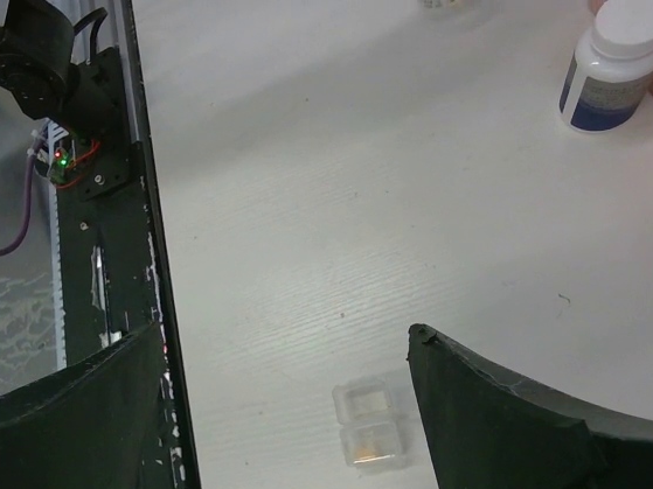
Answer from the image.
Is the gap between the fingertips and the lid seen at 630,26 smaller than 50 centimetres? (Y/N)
Y
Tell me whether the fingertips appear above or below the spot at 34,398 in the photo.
above
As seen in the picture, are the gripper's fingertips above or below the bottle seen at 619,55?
below
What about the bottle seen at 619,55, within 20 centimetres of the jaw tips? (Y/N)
N
